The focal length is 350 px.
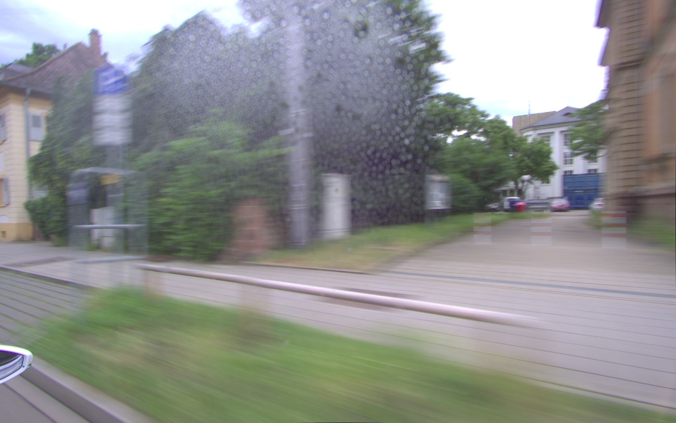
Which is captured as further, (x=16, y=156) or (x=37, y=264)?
(x=16, y=156)

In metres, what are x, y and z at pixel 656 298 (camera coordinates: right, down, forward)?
(4.41, 1.08, 4.80)

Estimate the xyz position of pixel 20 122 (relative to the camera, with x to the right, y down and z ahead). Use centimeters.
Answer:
(-1614, -468, 1755)

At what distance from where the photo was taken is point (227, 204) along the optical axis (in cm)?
888

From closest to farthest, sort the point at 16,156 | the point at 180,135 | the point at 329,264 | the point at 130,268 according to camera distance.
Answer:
the point at 329,264, the point at 130,268, the point at 180,135, the point at 16,156

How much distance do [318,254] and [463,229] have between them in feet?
27.6

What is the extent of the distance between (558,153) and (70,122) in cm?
7579

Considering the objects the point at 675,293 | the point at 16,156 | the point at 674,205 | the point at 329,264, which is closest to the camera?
the point at 675,293

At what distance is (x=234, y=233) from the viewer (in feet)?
29.5

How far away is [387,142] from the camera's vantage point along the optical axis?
12.3 metres

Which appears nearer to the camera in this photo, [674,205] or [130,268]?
[130,268]

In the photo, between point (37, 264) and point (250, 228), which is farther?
point (37, 264)

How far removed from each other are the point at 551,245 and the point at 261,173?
326 inches

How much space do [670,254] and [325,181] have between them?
8.42 m

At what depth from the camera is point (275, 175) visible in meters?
9.13

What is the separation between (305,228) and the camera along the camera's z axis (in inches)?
375

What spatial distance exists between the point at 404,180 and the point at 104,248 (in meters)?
11.9

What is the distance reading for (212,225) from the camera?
8956mm

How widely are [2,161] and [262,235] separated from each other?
19051mm

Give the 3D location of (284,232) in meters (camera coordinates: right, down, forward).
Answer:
(-1.60, 0.42, 10.23)

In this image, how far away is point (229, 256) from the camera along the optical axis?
29.9 feet

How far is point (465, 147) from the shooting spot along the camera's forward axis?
2860 centimetres

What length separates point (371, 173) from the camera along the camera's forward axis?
49.3 feet
